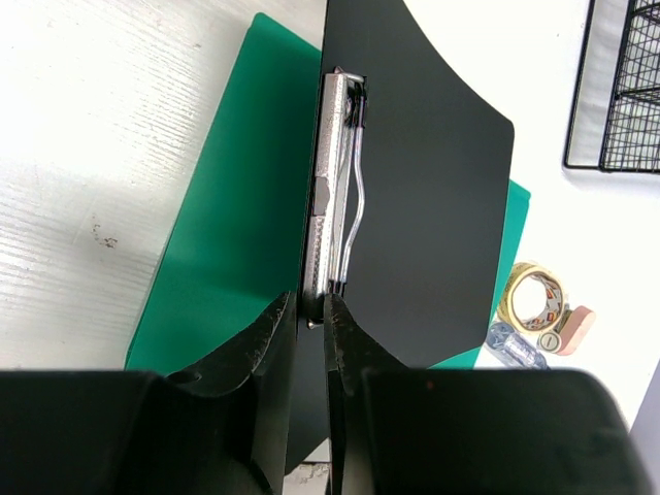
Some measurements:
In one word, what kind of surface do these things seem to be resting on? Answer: Table
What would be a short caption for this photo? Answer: Gripper at a black clipboard's metal clip
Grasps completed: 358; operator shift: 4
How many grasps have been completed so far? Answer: 358 grasps
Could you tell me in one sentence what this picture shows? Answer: A dark gripper is at the metal clip of a black board that lies over a green sheet, with a roll of tape, a few small items and a black wire basket off to the right.
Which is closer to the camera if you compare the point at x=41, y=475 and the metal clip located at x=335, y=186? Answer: point at x=41, y=475
